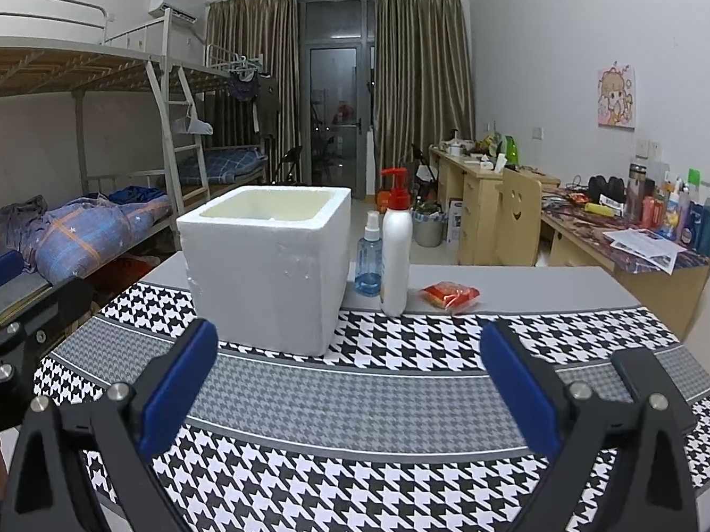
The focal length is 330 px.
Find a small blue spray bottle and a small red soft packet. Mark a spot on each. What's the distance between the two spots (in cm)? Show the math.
Small blue spray bottle: pixel (369, 263), depth ≈ 48.5 cm
Small red soft packet: pixel (450, 295), depth ≈ 44.7 cm
Offset in the image plane ≈ 12.3 cm
Depth offset = 48.5 − 44.7 = 3.8 cm
Straight-line distance = √(offset in the image plane² + depth offset²) = √(12.3² + 3.8²) = 12.9 cm
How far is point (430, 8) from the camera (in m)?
3.179
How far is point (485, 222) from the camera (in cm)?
180.6
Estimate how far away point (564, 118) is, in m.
1.592
